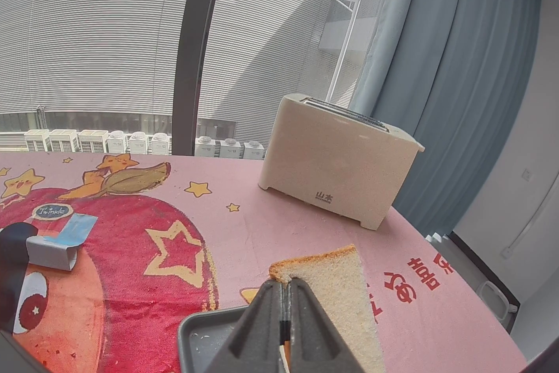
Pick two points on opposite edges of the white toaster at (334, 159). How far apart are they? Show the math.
Actual size ≈ 21.3 cm
Opposite edges: (271, 135), (401, 185)
Apparent size = sqrt((401 - 271)^2 + (185 - 135)^2) = 139 px
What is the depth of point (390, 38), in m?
0.515
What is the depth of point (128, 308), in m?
0.136
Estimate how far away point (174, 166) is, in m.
0.347
